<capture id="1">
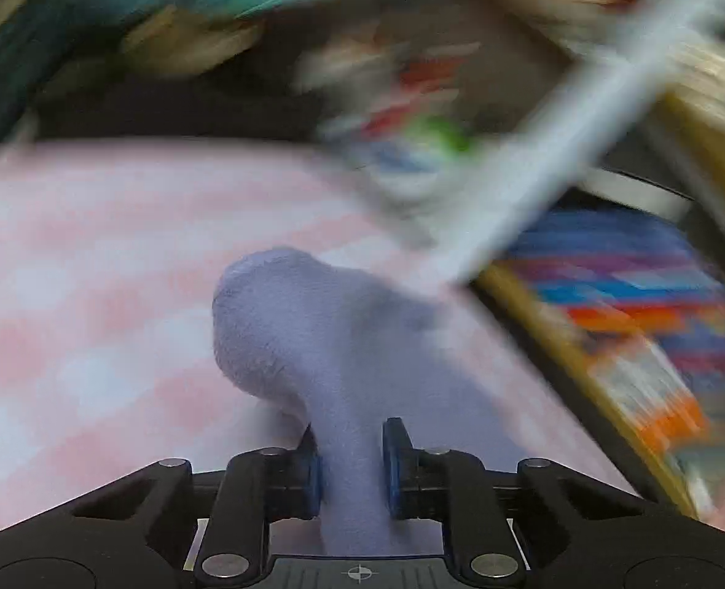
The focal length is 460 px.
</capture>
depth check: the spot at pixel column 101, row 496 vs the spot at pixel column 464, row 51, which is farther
spot at pixel column 464, row 51

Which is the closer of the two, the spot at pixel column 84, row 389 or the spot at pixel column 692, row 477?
spot at pixel column 84, row 389

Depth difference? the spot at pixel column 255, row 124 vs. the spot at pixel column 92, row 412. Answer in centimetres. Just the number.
26.8

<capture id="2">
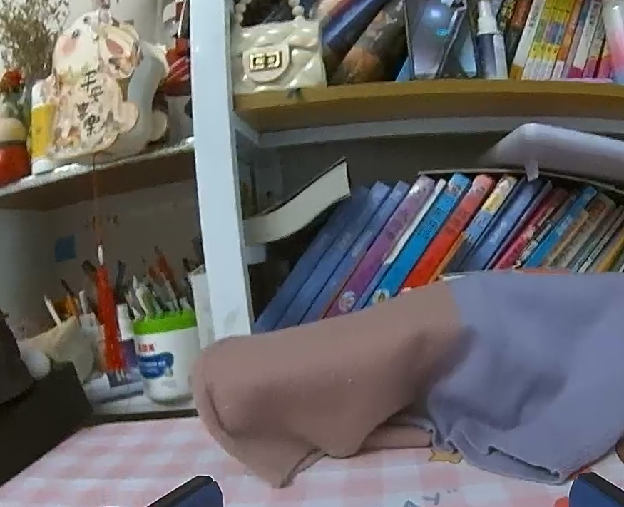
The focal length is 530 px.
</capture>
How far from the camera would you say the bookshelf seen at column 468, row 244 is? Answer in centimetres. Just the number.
59.8

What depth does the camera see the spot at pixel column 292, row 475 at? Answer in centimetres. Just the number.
36.5

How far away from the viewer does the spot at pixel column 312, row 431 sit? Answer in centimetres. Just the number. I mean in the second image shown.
38.2

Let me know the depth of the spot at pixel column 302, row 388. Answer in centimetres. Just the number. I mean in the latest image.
37.1

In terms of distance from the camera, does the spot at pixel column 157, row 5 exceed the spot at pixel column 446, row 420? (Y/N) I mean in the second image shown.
Y.

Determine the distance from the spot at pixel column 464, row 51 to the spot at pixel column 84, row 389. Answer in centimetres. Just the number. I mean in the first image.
57.7

